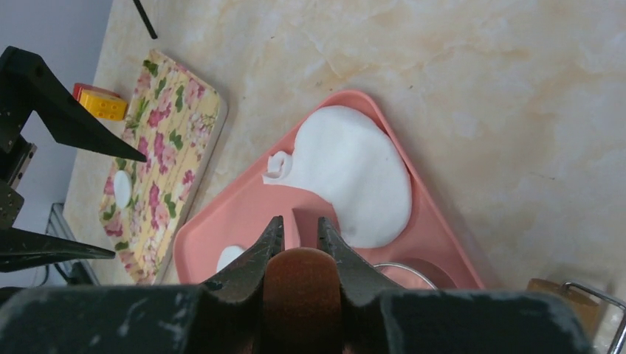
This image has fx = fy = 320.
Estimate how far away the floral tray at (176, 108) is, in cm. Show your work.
Physical size ≈ 29.7 cm
Opposite edges: (127, 270), (189, 72)
Apparent size = √((189 − 127)² + (270 − 72)²) = 207 px
Depth = focal length × physical size ÷ apparent size = 320 × 29.7 ÷ 207 = 45.9 cm
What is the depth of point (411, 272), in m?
0.222
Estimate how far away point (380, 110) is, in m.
0.252
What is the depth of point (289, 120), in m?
0.309
